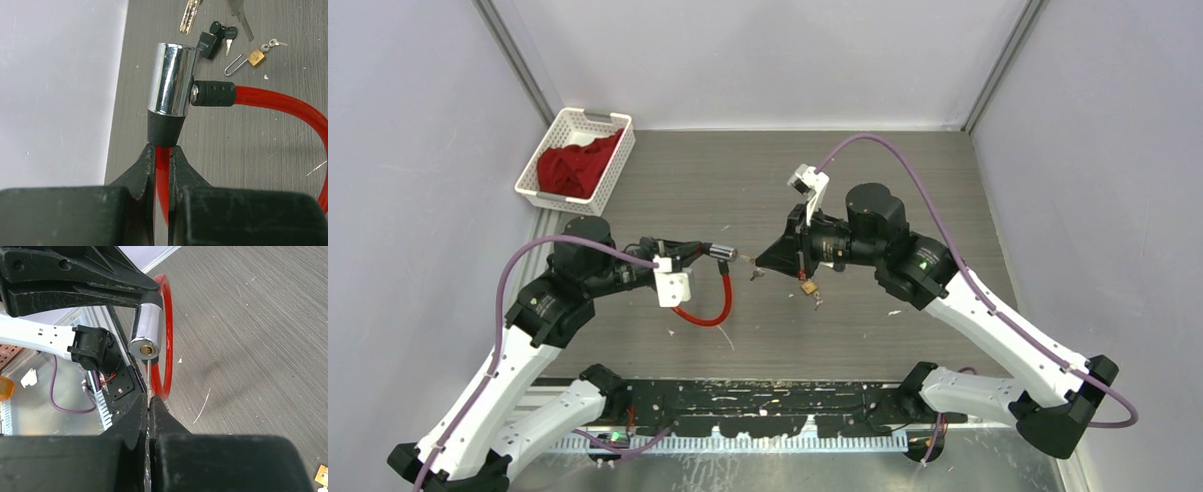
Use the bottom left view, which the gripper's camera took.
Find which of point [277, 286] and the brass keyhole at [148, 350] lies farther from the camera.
point [277, 286]

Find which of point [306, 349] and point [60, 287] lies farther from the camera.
point [306, 349]

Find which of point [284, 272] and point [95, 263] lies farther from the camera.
point [284, 272]

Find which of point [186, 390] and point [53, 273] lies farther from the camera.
point [186, 390]

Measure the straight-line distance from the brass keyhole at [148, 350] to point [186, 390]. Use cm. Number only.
32.7

